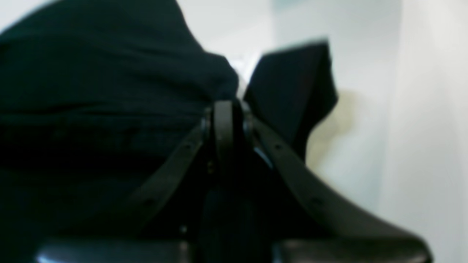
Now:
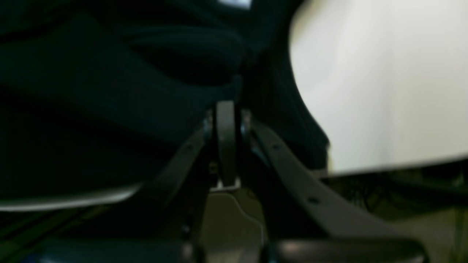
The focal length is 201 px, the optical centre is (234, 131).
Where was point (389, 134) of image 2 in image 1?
out of view
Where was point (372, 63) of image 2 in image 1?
[450, 200]
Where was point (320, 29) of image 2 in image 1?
[358, 149]
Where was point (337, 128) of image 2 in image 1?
out of view
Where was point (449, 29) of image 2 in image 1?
out of view
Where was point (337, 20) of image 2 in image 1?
[383, 136]
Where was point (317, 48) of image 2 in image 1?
[357, 177]
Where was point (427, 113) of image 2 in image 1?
out of view
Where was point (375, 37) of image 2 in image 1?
[447, 157]
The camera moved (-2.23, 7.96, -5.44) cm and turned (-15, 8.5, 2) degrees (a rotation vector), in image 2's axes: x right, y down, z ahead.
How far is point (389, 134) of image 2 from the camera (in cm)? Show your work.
In image 1: out of view, so can't triangulate
Estimated depth ≈ 22.1 cm
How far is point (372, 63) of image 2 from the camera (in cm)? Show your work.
In image 1: (450, 200)
Lens distortion: too large to triangulate
Estimated depth ≈ 22.3 cm
